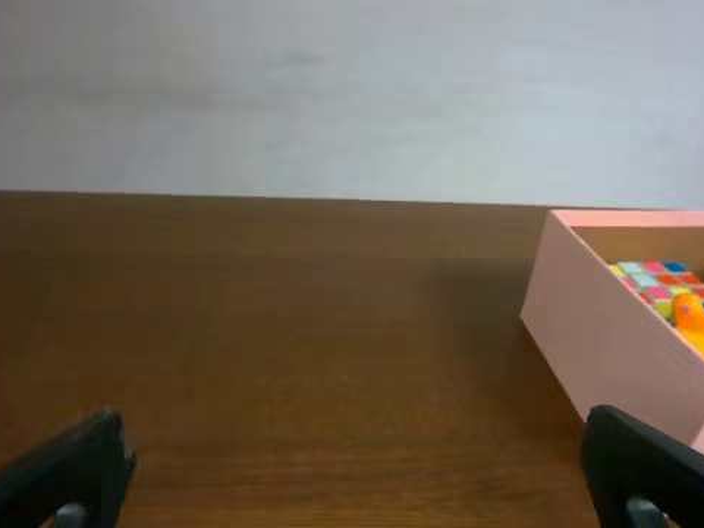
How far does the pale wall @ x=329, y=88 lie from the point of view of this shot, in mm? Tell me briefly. It's roughly 564 millimeters from the lens.
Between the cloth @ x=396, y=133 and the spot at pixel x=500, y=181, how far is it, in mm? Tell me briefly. This photo doesn't show any cloth.
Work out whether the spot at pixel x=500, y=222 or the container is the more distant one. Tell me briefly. The spot at pixel x=500, y=222 is farther.
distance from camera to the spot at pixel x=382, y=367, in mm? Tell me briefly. It's about 358 millimeters away.
